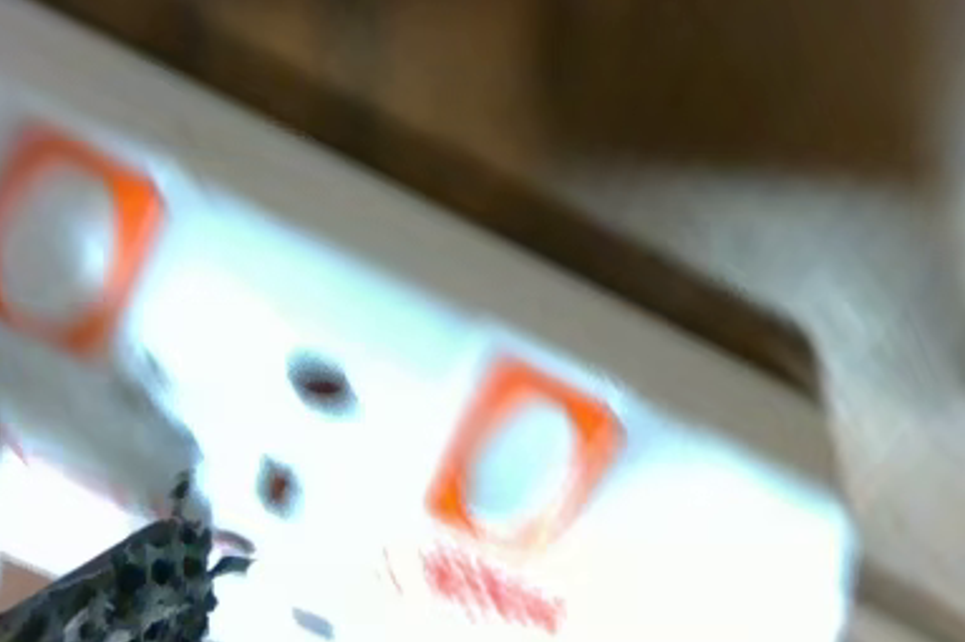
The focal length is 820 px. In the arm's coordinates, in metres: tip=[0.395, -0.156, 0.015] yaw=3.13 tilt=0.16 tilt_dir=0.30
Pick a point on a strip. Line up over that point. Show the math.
Strip: at (535, 524)
Where the gripper would land: (578, 568)
Gap right in the picture ≈ -0.005 m
Gap up in the picture ≈ 0.008 m
Picture right, in the arm's axes = (cos(yaw), sin(yaw)) = (cos(3.13), sin(3.13)) = (-1.000, 0.012)
Picture up, in the arm's axes = (-sin(yaw), cos(yaw)) = (-0.012, -1.000)
Move = gap right × picture right + gap up × picture up = -0.005 × (-1.000, 0.012) + 0.008 × (-0.012, -1.000) = (0.005, -0.008) m
New position = tip + move = (0.395, -0.156) + (0.005, -0.008) = (0.400, -0.164) m
Length of the move = √(0.005² + (-0.008)²) = 0.009 m
Lined up before moving (within 0.02 m)? 0.009 < 0.02, so yes
